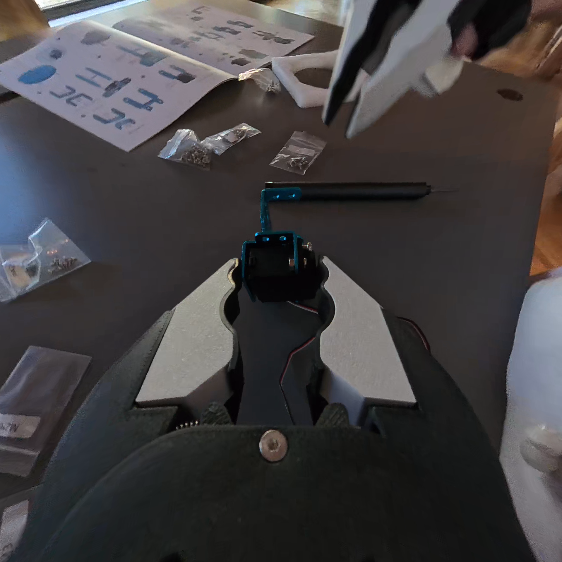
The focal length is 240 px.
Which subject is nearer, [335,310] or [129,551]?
[129,551]

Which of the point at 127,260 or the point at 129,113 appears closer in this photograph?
the point at 127,260

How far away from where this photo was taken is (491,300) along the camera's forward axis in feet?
0.609

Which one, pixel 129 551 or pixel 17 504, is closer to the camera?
pixel 129 551

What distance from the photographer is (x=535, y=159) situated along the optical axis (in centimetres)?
27.6

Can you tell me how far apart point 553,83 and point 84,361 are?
460.1cm

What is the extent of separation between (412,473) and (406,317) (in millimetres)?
147

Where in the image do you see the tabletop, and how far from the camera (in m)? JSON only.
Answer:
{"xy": [395, 273], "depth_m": 0.194}

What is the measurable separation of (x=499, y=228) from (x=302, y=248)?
215 millimetres

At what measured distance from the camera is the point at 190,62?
32.9cm

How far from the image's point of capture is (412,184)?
225mm

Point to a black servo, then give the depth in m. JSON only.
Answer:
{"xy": [273, 282], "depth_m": 0.138}

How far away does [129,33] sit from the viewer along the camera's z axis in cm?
38.9

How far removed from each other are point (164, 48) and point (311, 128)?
0.294 m

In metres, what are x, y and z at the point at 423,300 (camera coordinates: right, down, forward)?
(0.110, 0.015, 0.183)

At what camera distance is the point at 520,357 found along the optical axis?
145mm

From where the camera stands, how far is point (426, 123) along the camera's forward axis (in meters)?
0.303

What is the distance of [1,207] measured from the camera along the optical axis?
209mm

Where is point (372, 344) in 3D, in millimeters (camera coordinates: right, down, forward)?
(30, 21, 78)
